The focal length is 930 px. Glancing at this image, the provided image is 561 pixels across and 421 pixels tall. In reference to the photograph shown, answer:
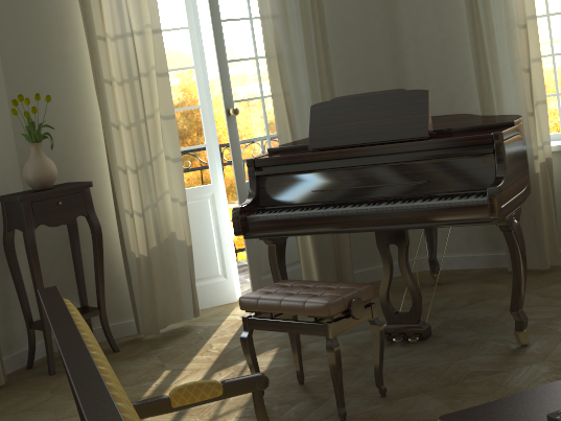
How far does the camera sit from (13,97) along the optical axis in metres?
6.07

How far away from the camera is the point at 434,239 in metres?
6.51

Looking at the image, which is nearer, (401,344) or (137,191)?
(401,344)

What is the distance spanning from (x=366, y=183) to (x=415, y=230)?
2.09m

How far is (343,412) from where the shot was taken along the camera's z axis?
168 inches

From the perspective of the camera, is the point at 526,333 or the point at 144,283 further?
the point at 144,283

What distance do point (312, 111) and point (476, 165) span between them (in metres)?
1.03

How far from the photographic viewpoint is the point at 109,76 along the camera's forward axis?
6.07 m

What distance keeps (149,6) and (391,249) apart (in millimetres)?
2525

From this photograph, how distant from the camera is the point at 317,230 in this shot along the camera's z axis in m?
5.01

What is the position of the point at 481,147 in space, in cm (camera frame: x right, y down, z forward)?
(104, -32, 477)

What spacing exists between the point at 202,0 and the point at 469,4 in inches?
314

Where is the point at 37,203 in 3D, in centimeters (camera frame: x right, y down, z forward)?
(-148, -5, 567)

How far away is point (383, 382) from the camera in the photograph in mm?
4702

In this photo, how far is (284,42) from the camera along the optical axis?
6390 mm

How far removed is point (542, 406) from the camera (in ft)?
9.13

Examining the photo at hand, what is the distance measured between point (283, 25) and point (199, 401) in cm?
409

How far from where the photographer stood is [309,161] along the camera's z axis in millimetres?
5181

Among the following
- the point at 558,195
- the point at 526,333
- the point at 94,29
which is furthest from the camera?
the point at 558,195

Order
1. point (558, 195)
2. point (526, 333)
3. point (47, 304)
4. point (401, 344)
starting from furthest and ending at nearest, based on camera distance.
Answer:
1. point (558, 195)
2. point (401, 344)
3. point (526, 333)
4. point (47, 304)

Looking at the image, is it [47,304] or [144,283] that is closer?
[47,304]

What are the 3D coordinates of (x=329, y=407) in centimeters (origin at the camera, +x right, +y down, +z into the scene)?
(23, 94, 447)

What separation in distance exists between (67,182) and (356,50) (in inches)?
90.1
